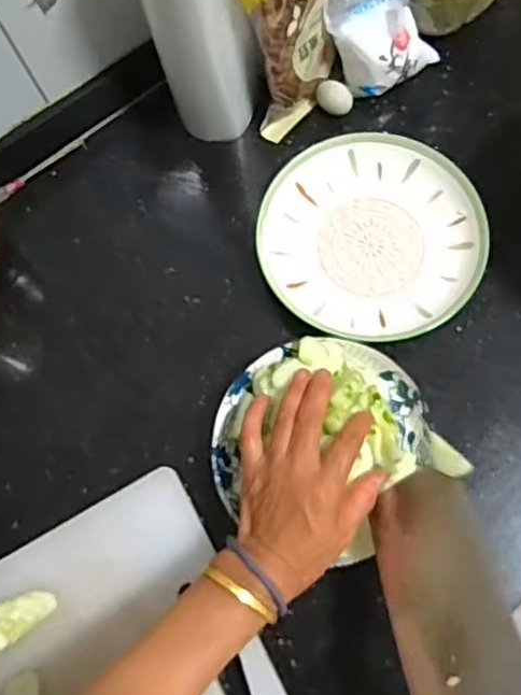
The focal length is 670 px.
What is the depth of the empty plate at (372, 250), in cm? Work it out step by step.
Edge pixels: (255, 237), (489, 237)
Physical size ≈ 21.4 cm
Size in the image = 489 − 255 = 234 px
Depth = focal length × physical size / size in the image = 670 × 21.4 / 234 = 61.3 cm
